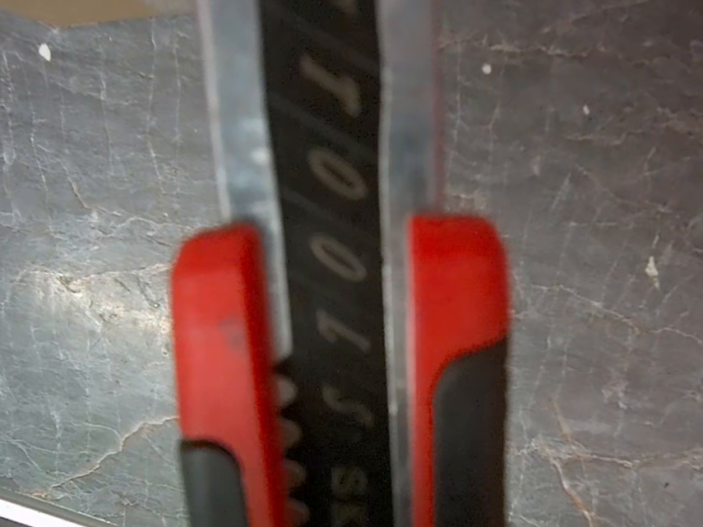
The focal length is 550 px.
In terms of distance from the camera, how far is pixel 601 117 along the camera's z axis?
20.5 centimetres

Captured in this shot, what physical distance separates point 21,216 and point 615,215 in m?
0.226

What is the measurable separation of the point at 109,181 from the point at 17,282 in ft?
0.183

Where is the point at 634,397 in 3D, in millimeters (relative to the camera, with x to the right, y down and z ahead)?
(118, 53, 223)

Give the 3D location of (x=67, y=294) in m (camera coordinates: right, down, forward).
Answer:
(-0.113, 0.013, 0.225)

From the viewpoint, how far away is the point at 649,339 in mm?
218

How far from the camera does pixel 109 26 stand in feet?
0.678

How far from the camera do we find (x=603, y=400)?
0.734ft

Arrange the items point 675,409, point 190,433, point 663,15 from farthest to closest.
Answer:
point 675,409 > point 663,15 > point 190,433

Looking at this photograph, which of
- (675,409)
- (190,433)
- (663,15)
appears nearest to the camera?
(190,433)

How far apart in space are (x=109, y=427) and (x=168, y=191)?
0.327ft

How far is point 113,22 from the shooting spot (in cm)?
20.6

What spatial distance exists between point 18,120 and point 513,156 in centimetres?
18.1

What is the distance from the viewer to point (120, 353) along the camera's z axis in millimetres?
229

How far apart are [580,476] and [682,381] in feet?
0.183

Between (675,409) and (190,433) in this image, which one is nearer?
(190,433)

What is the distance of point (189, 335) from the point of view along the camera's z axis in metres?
0.047

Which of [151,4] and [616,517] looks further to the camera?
[616,517]

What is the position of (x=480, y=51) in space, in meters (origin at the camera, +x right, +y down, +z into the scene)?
(0.045, -0.068, 0.203)

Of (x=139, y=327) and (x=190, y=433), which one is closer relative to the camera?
(x=190, y=433)

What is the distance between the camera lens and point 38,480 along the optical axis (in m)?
0.242

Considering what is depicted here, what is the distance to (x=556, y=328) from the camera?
219 mm

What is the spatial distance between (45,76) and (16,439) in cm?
14.1
